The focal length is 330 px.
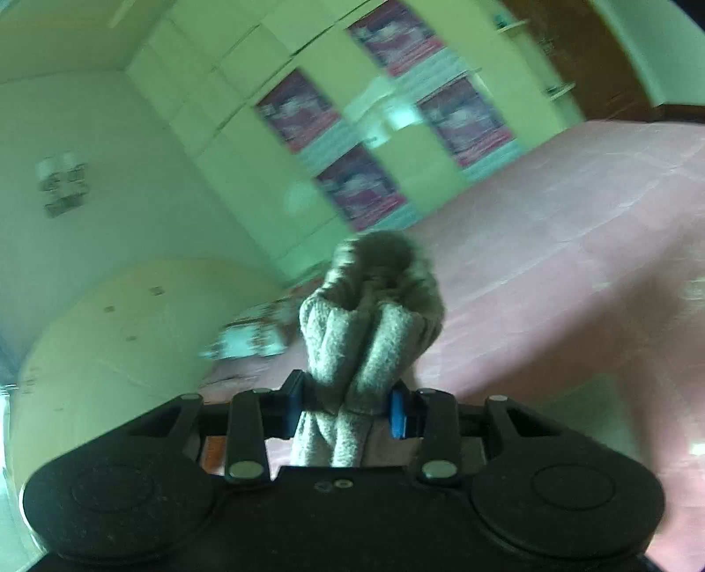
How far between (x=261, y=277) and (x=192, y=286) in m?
0.587

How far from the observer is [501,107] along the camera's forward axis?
1.469 meters

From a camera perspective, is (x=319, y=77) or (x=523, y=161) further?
(x=319, y=77)

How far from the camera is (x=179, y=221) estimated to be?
1.707 m

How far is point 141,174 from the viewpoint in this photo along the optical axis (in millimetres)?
1594

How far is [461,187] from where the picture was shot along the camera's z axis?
5.769 ft

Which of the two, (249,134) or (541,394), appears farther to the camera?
(249,134)

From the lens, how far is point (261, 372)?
1046mm

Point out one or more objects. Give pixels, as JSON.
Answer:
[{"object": "pants", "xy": [366, 335]}]

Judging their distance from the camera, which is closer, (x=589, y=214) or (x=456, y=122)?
(x=589, y=214)

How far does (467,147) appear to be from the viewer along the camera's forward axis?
5.373 ft

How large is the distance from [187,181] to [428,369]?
2.026 meters

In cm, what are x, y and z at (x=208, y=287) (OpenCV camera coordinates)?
(-72.4, -7.6, 162.3)

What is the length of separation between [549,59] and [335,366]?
2660 mm

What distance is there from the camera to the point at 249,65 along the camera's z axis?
5.315 feet

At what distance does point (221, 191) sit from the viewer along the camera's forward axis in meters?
2.098

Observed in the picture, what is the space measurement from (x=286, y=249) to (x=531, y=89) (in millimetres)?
1895

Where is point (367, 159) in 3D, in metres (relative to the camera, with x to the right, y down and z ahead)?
(0.123, -0.841, 1.804)
